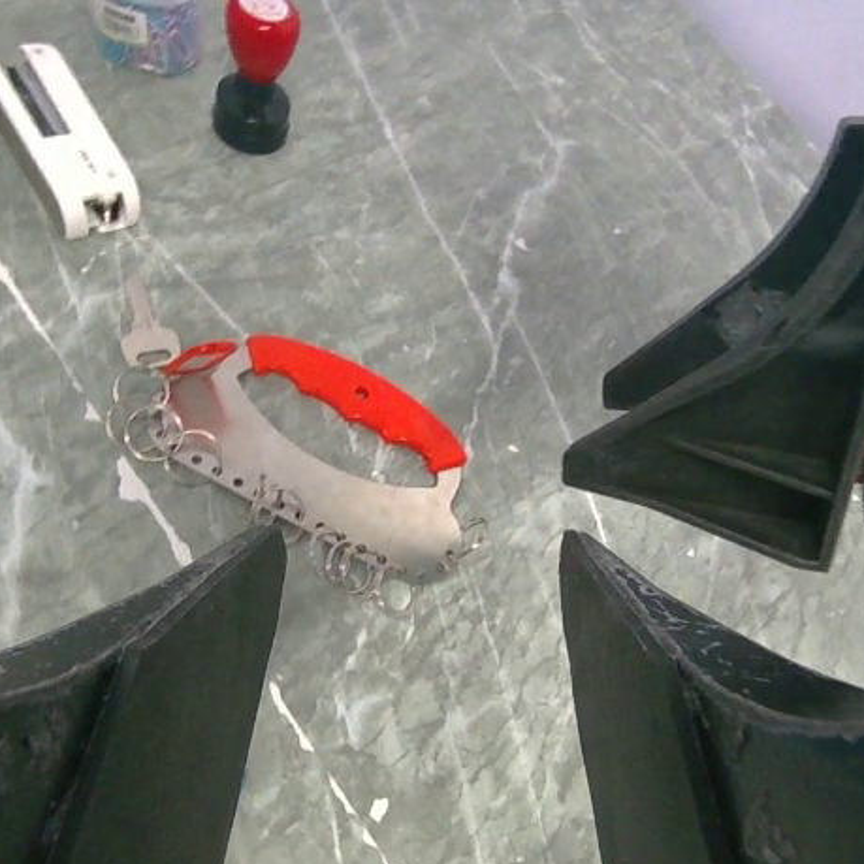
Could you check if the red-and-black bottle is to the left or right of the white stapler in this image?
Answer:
right
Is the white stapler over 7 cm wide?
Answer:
No
